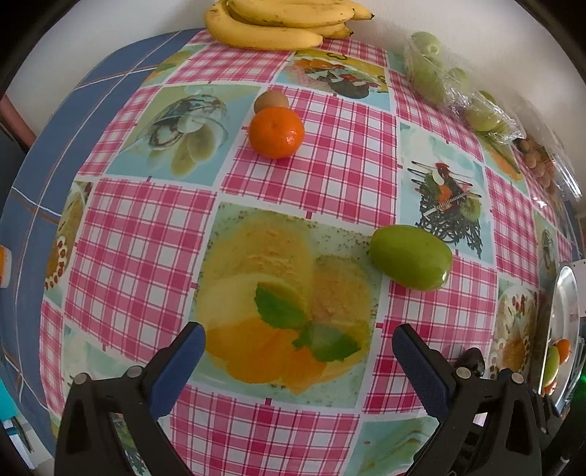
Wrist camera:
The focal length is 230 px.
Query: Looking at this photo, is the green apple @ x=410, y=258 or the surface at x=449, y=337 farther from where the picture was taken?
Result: The surface at x=449, y=337.
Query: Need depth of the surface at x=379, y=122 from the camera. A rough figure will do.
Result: 0.16 meters.
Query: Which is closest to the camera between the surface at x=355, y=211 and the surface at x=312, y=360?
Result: The surface at x=312, y=360.
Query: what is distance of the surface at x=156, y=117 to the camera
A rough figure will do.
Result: 0.15 meters.
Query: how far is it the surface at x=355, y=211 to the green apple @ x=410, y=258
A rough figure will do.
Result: 0.05 meters.
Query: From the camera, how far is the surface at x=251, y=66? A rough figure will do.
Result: 0.17 meters.
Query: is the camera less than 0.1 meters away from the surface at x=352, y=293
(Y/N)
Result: N.
